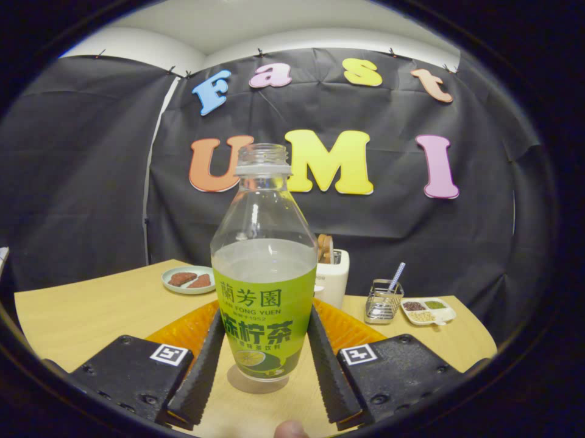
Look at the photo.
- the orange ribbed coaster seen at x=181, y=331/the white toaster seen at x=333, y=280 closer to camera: orange ribbed coaster
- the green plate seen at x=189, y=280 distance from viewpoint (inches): 21.3
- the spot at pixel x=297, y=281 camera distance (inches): 3.9
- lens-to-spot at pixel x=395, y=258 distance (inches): 24.6
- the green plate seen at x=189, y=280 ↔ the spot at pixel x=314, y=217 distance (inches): 19.4
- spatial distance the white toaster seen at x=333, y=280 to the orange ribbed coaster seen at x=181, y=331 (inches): 13.5
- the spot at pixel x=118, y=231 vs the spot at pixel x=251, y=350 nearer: spot at pixel x=251, y=350
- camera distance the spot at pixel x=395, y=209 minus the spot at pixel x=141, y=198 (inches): -7.6
